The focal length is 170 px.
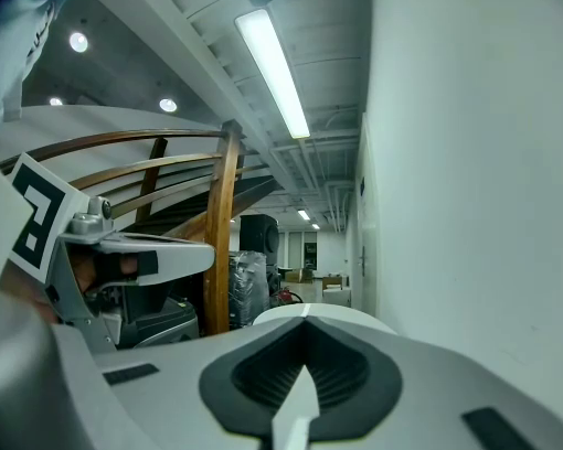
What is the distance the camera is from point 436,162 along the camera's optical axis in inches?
12.05

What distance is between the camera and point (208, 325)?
1.020 metres

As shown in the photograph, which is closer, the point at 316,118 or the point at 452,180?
the point at 452,180

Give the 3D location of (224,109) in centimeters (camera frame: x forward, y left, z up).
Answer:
(116.7, 46.5, 90.0)

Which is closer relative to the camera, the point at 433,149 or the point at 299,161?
the point at 433,149

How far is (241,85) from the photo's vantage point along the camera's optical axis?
110.6 centimetres

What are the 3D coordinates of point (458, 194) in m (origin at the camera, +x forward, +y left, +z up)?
(0.229, -0.359, 0.070)

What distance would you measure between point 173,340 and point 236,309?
0.730 metres

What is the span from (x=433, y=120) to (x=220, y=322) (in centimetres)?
147.8

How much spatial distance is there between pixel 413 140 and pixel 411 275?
0.468 metres

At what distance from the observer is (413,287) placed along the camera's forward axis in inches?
16.80

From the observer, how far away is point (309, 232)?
2.977 meters

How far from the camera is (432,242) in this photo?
337 mm

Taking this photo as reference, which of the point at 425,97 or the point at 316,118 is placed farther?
the point at 316,118

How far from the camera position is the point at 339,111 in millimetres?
1210

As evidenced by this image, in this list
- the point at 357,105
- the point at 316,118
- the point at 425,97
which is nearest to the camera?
the point at 425,97

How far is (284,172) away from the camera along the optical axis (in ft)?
6.299

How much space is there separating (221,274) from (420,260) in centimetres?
113.0

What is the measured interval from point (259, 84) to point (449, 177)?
1394 mm

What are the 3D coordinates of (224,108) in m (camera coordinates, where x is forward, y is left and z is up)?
(1.156, 0.462, 0.902)

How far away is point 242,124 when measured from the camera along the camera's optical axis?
128.8 cm

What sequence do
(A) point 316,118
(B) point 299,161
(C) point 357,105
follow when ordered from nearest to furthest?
(C) point 357,105 < (A) point 316,118 < (B) point 299,161

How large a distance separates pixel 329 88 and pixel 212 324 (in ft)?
6.214
